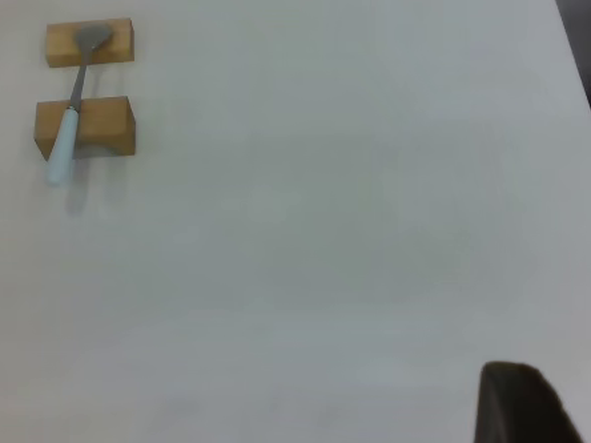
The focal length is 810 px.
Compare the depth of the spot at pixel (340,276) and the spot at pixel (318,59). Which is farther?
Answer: the spot at pixel (318,59)
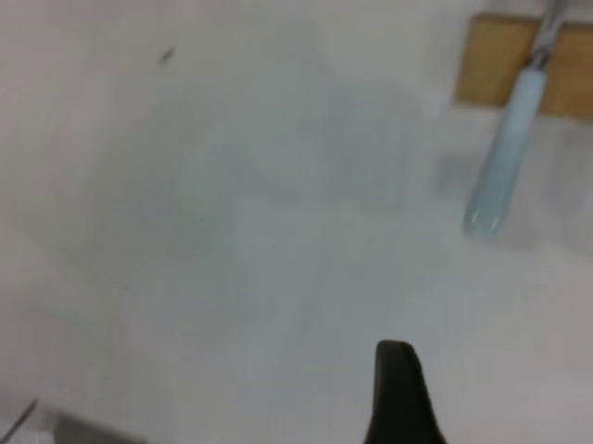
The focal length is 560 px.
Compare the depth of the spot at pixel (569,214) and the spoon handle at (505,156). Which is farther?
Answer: the spot at pixel (569,214)
